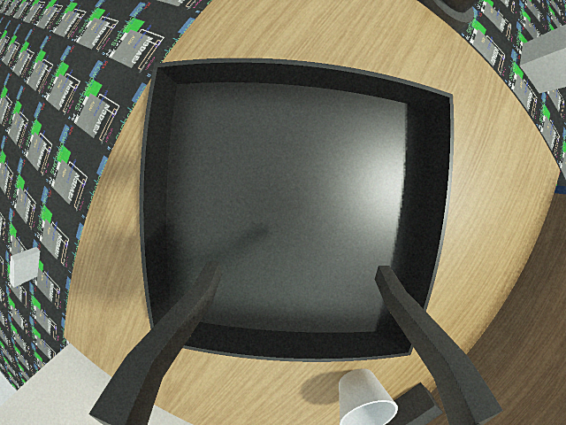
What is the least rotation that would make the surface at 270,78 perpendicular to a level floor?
0 degrees
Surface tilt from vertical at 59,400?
0 degrees
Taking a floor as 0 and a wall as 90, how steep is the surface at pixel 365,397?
81 degrees
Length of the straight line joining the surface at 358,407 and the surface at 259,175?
0.302 m
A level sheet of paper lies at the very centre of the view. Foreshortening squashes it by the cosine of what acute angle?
8 degrees
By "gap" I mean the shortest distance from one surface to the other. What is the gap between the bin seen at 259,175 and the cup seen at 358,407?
0.058 m
